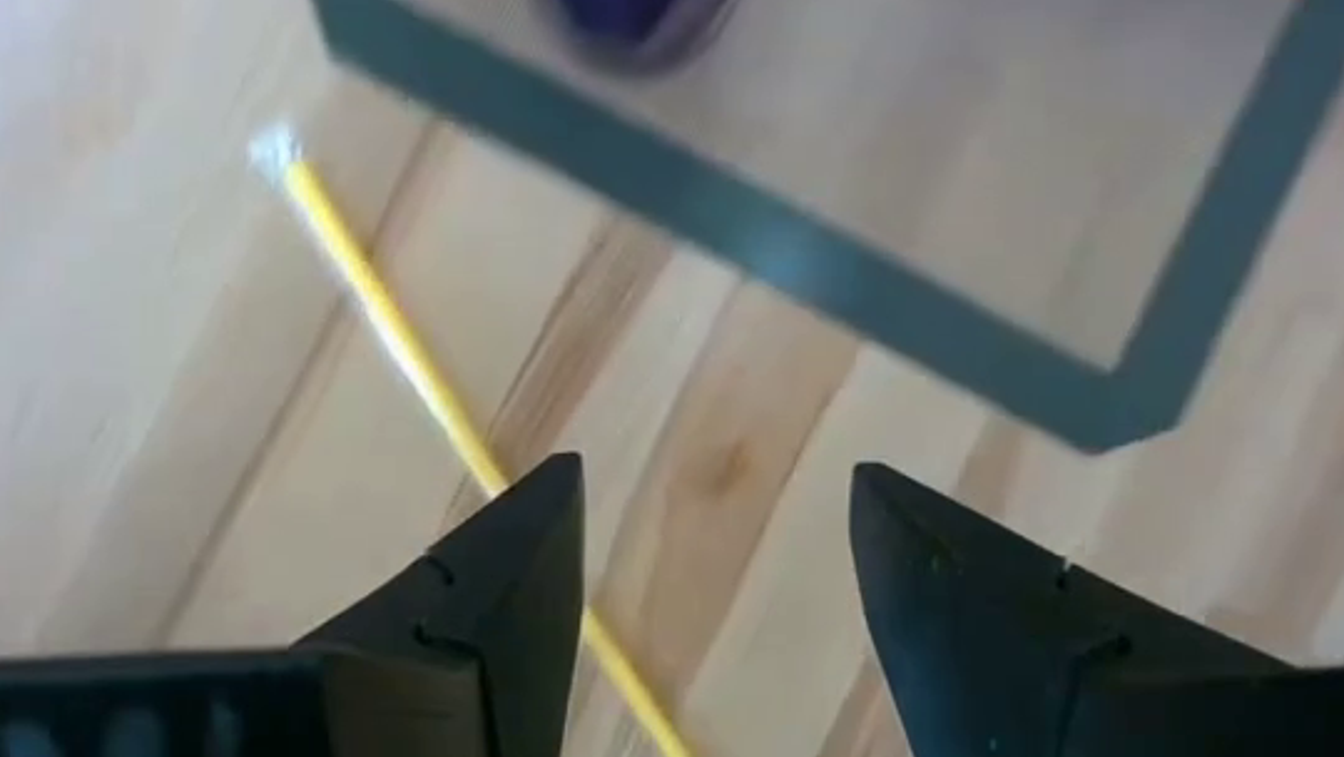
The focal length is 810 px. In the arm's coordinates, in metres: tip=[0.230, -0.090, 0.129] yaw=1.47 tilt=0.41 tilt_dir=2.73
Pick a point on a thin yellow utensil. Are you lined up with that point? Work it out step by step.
Thin yellow utensil: at (384, 307)
Going straight down, the gripper lands at: (634, 438)
Error right in the picture ~ -0.071 m
Error up in the picture ~ 0.039 m
Picture right, in the arm's axes = (cos(yaw), sin(yaw)) = (cos(1.47), sin(1.47)) = (0.101, 0.995)
Picture up, in the arm's axes = (-sin(yaw), cos(yaw)) = (-0.995, 0.101)
Move = error right * picture right + error up * picture up = -0.071 * (0.101, 0.995) + 0.039 * (-0.995, 0.101) = (-0.046, -0.067) m
New position = tip + move = (0.230, -0.090) + (-0.046, -0.067) = (0.184, -0.157) m
Distance to move = sqrt((-0.046)**2 + (-0.067)**2) = 0.081 m
Lined up (within 0.02 m)? 0.081 >= 0.02, so no
